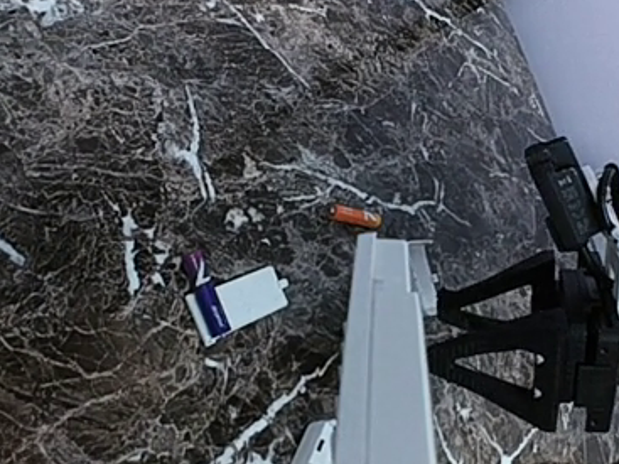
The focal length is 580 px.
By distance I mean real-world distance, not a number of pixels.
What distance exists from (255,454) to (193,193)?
0.138 meters

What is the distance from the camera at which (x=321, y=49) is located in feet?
1.403

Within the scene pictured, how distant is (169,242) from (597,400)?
228 millimetres

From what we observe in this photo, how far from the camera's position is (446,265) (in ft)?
1.472

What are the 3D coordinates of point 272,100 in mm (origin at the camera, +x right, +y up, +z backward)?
(-25, 85, -371)

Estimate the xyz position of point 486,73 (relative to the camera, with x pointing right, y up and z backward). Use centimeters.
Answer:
(20.8, 19.3, -65.5)

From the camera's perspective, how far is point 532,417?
275mm

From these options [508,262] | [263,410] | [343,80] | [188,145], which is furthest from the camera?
[508,262]

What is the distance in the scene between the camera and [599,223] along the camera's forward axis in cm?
25.6

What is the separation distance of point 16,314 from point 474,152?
453mm

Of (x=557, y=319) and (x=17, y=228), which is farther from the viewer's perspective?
(x=557, y=319)

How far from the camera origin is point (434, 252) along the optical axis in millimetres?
443

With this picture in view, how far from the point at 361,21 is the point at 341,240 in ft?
0.737

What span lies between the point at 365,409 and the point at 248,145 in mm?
271

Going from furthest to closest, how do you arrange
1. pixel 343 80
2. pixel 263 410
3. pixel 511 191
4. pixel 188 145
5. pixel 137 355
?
1. pixel 511 191
2. pixel 343 80
3. pixel 188 145
4. pixel 263 410
5. pixel 137 355

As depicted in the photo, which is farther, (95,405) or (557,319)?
(557,319)

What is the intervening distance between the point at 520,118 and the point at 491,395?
1.581ft

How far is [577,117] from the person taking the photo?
0.823 m

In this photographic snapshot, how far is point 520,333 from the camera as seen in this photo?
0.268 meters

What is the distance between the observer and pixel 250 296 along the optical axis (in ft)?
0.997

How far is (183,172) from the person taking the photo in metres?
0.303

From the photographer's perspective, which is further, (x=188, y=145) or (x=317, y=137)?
(x=317, y=137)

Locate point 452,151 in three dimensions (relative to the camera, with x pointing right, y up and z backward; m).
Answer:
(0.131, 0.076, -0.521)
